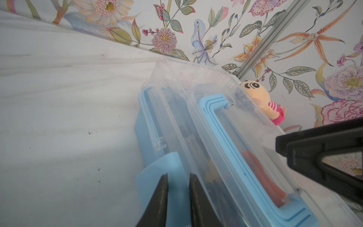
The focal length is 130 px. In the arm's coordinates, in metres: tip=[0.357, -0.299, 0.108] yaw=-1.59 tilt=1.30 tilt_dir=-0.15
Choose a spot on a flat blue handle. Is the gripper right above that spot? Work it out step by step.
Flat blue handle: at (218, 126)
Where the gripper would land: (178, 184)
Gap right in the picture ≈ 0.029 m
Gap up in the picture ≈ 0.044 m
Picture right, in the arm's axes = (cos(yaw), sin(yaw)) = (cos(-1.59), sin(-1.59)) = (-0.019, -1.000)
Picture up, in the arm's axes = (-sin(yaw), cos(yaw)) = (1.000, -0.019)
Move = gap right × picture right + gap up × picture up = 0.029 × (-0.019, -1.000) + 0.044 × (1.000, -0.019) = (0.043, -0.030) m
New position = tip + move = (0.357, -0.299) + (0.043, -0.030) = (0.400, -0.329) m
Length of the move = √(0.043² + (-0.030)²) = 0.052 m
Lined up (within 0.02 m)? 0.052 ≥ 0.02, so no
